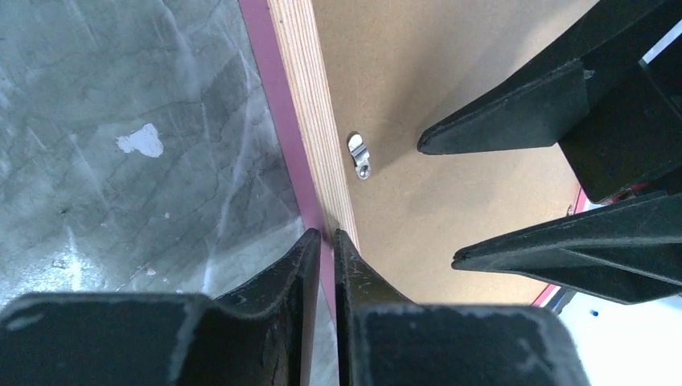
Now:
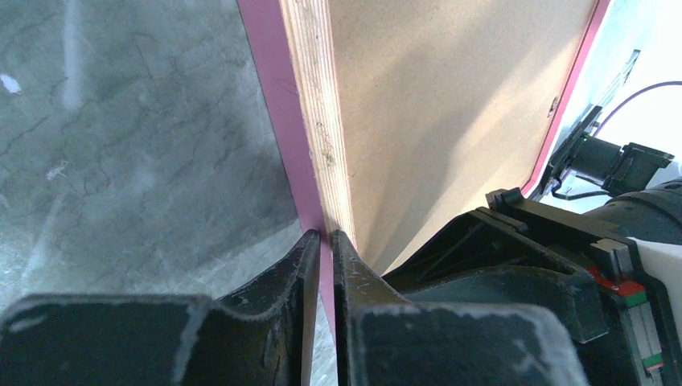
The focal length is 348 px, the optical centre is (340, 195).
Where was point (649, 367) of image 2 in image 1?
out of view
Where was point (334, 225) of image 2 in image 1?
moved
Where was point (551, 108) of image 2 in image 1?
[566, 215]
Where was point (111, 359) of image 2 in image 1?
on the gripper
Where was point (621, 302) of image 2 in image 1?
moved
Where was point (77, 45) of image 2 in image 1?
[211, 268]
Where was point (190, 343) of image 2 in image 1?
on the gripper
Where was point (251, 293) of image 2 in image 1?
on the gripper
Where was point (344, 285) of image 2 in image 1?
on the gripper
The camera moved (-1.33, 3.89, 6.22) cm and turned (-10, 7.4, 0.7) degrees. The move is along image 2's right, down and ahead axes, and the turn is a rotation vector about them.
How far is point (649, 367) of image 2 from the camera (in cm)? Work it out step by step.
Match in image 1: out of view, so can't triangulate
Depth ≈ 11.1 cm
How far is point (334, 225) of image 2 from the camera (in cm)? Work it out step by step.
Match in image 1: it moved, so can't triangulate
Depth ≈ 15.2 cm
